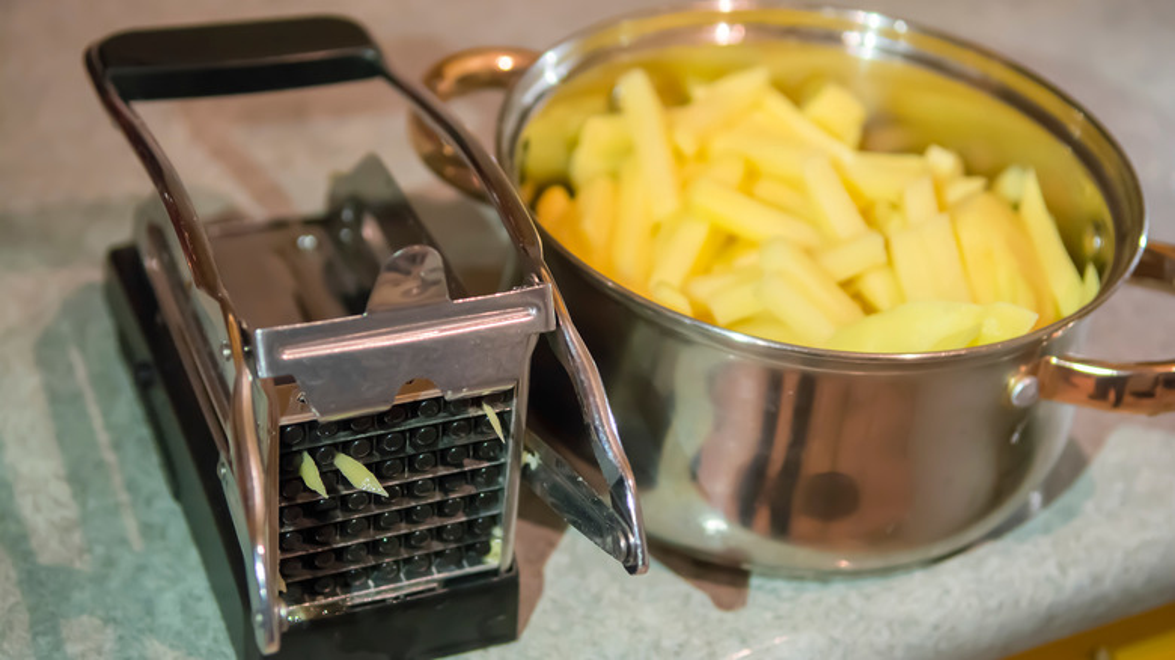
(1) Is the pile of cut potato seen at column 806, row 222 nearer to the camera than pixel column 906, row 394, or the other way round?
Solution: It looks like pixel column 906, row 394 is nearer.
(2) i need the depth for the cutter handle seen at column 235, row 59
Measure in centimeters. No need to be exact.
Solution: 57 centimeters.
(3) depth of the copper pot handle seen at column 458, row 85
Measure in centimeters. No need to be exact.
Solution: About 63 centimeters from the camera.
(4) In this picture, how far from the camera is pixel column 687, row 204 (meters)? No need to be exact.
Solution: 0.62 meters, roughly.
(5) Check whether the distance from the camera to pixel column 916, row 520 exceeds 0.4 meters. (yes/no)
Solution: Yes.
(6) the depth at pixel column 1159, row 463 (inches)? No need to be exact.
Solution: Close to 25 inches.
